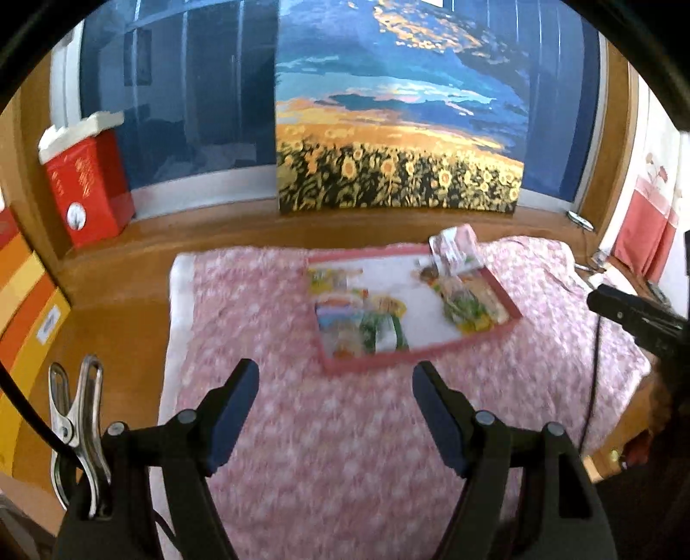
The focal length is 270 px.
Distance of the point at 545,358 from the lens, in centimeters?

The depth is 28.3 cm.

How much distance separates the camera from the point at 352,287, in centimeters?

I'd say 35.0 cm.

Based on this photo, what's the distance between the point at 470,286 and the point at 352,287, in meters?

Close to 0.180 m.

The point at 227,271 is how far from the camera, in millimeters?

About 333 mm from the camera.

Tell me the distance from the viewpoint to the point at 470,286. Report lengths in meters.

0.357 m.

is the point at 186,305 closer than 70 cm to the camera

Yes

